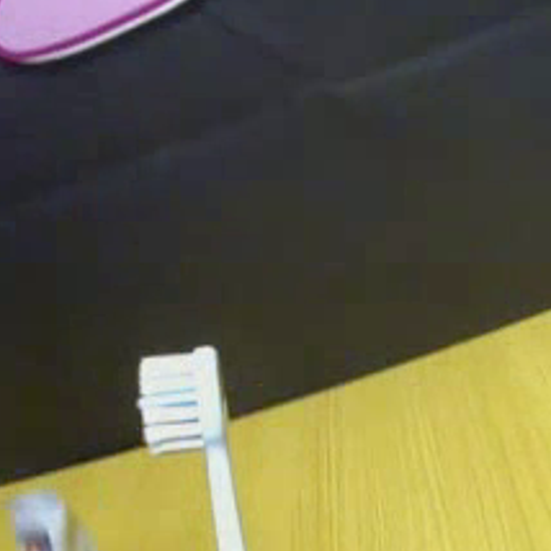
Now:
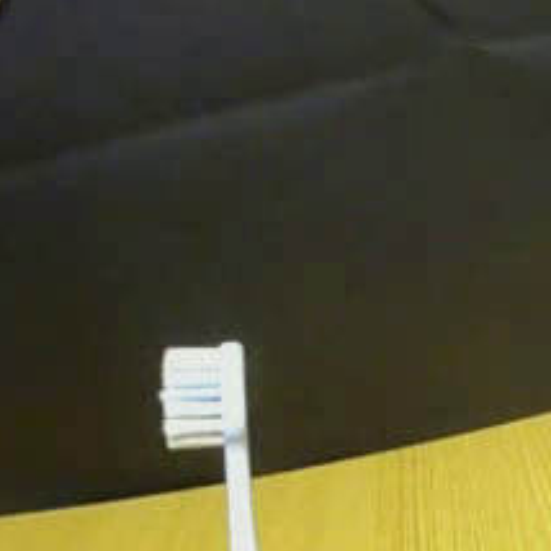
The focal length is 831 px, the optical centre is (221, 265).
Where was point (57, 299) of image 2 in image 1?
[34, 311]
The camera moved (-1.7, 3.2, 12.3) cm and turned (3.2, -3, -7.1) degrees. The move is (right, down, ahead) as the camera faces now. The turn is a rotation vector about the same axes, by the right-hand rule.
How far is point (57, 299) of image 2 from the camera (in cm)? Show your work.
Match in image 1: (34, 311)
Lens distortion: too large to triangulate
Estimated depth ≈ 44.0 cm
